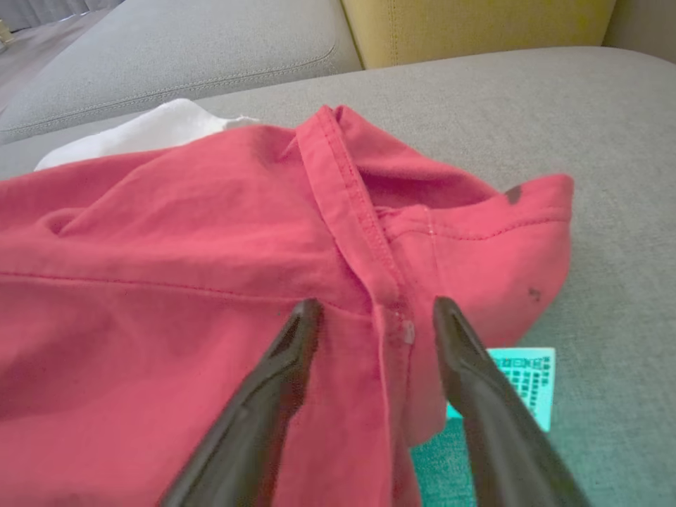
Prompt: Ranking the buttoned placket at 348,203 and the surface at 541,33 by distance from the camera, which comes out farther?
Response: The surface at 541,33, by depth.

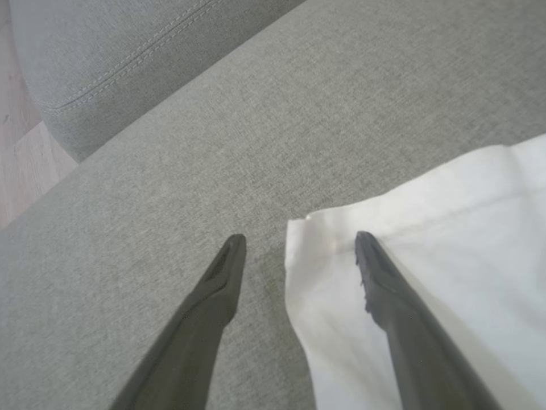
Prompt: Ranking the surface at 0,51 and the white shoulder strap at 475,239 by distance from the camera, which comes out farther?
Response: The surface at 0,51, by depth.

